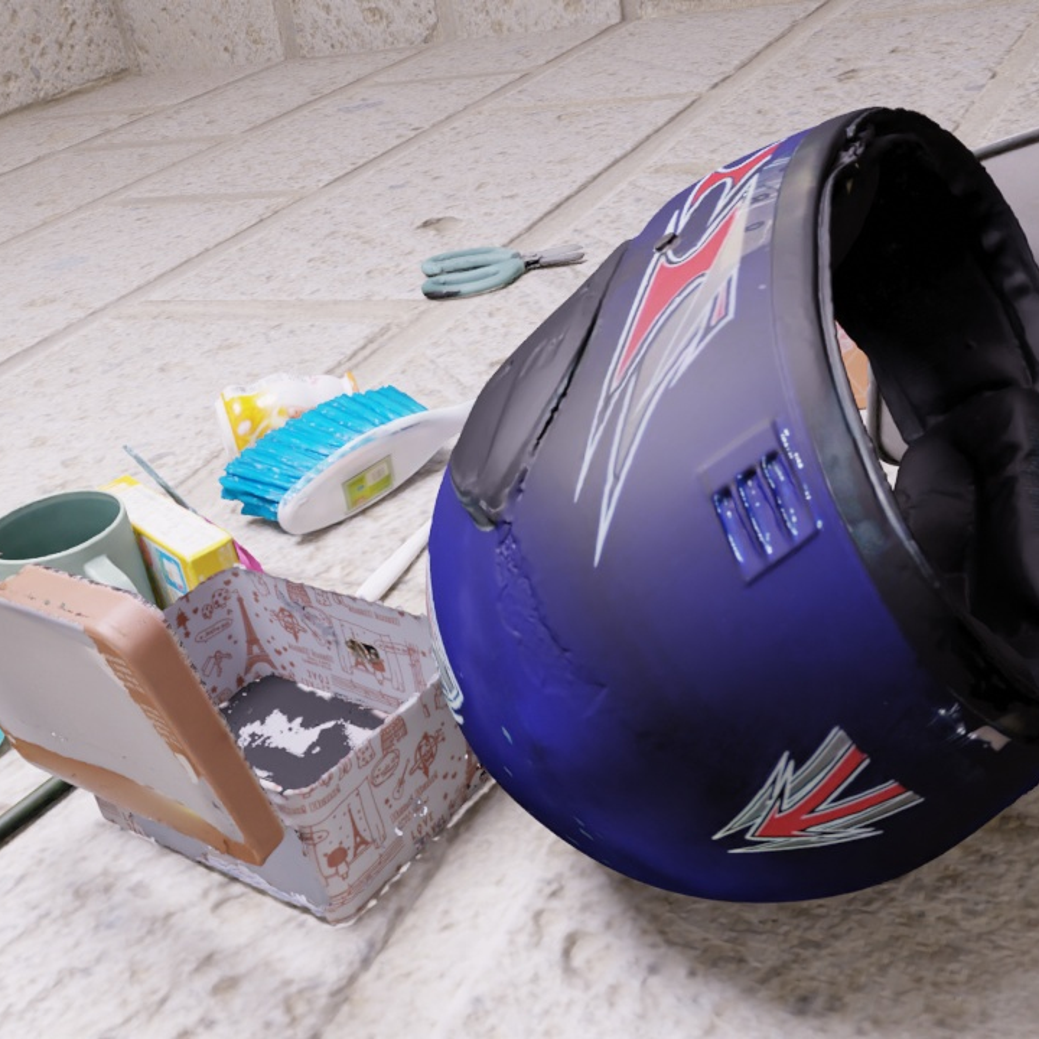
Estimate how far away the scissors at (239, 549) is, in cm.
79.9
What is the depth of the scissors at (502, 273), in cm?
130.1
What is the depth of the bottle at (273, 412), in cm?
100.5
